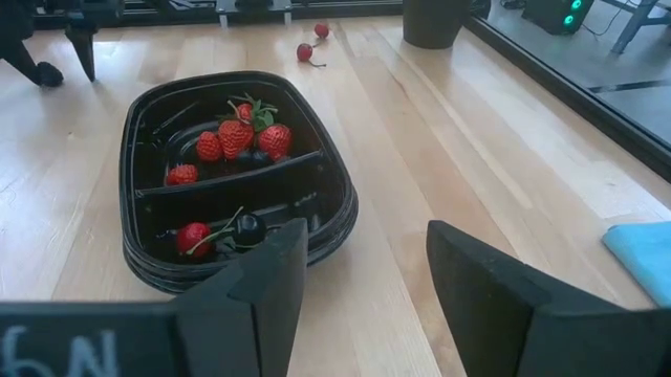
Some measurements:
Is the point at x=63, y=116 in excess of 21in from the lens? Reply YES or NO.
NO
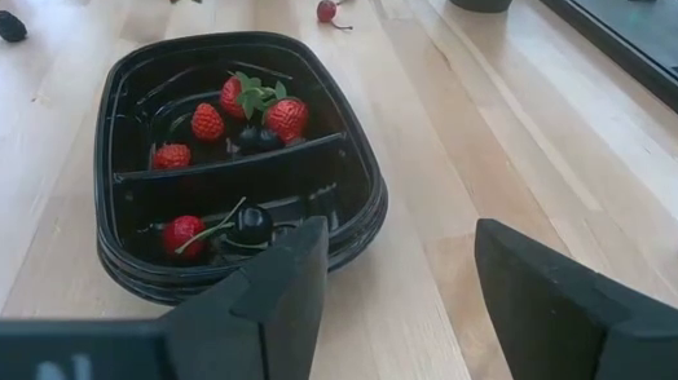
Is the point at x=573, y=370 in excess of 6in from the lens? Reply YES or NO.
NO
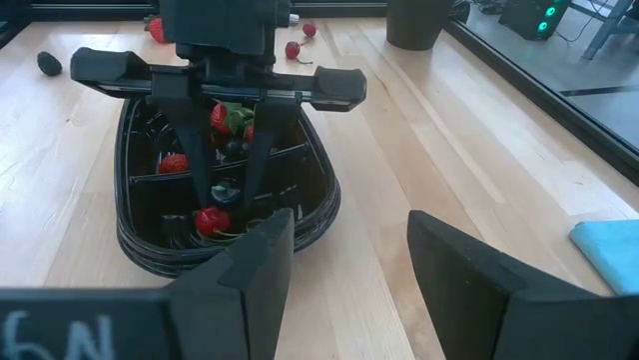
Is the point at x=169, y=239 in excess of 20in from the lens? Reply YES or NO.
NO
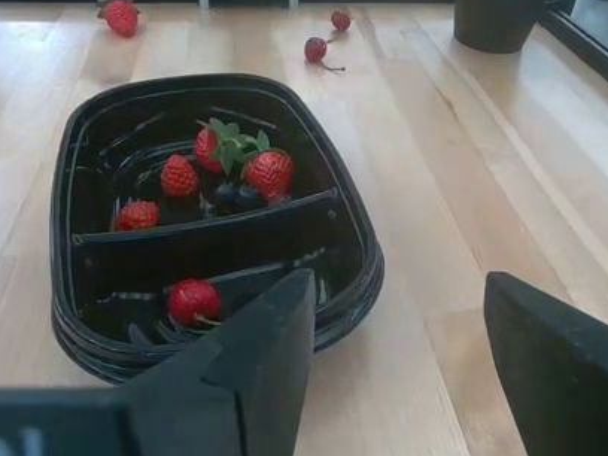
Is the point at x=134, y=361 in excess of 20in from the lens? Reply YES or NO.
NO
